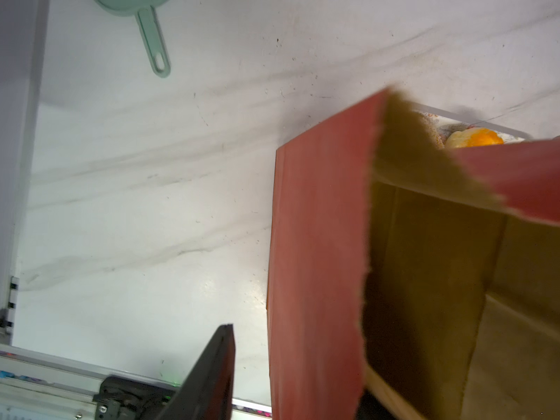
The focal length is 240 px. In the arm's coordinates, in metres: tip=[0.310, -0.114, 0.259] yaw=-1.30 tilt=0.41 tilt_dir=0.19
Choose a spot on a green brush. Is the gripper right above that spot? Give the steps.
Green brush: pixel (154, 47)
Where the gripper would land: (283, 232)
Error right in the image ≈ -0.169 m
Error up in the image ≈ 0.233 m
Image right, in the arm's axes = (cos(yaw), sin(yaw)) = (cos(-1.30), sin(-1.30)) = (0.267, -0.964)
Image up, in the arm's axes = (-sin(yaw), cos(yaw)) = (0.964, 0.267)
Move = error right × image right + error up × image up = -0.169 × (0.267, -0.964) + 0.233 × (0.964, 0.267) = (0.179, 0.225) m
New position = tip + move = (0.310, -0.114) + (0.179, 0.225) = (0.489, 0.111) m
Distance to move = √(0.179² + 0.225²) = 0.288 m
Lined up (within 0.02 m)? 0.288 ≥ 0.02, so no
